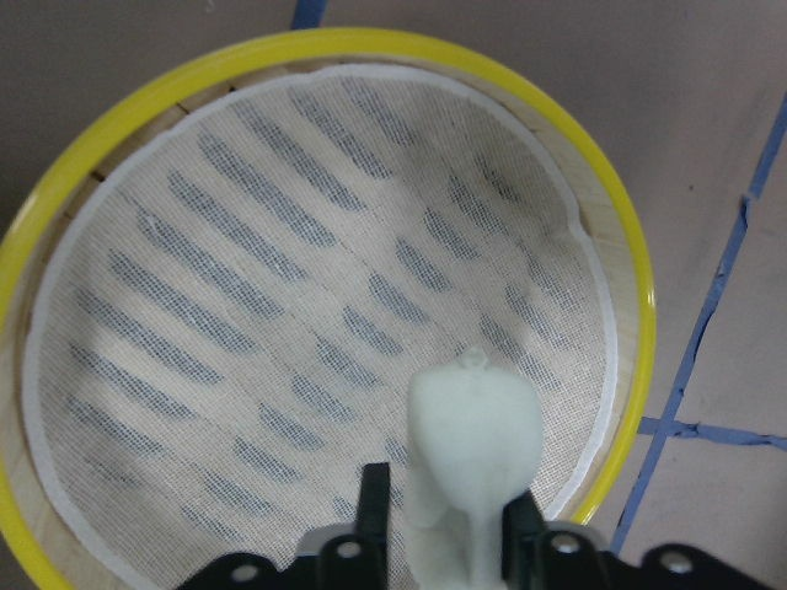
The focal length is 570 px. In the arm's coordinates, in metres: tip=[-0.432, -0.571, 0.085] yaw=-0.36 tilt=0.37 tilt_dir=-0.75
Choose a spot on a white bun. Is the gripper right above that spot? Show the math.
White bun: at (474, 454)
Where the gripper would land: (441, 501)
Offset right in the picture ≈ 0.006 m
Offset up in the picture ≈ 0.017 m
Picture right, in the arm's axes = (cos(yaw), sin(yaw)) = (cos(-0.36), sin(-0.36)) = (0.936, -0.352)
Picture up, in the arm's axes = (-sin(yaw), cos(yaw)) = (0.352, 0.936)
Move = offset right × picture right + offset up × picture up = 0.006 × (0.936, -0.352) + 0.017 × (0.352, 0.936) = (0.012, 0.014) m
Goal = tip + move = (-0.432, -0.571) + (0.012, 0.014) = (-0.420, -0.557) m
Distance to move = √(0.012² + 0.014²) = 0.018 m
Lined up (within 0.02 m)? 0.018 < 0.02, so yes
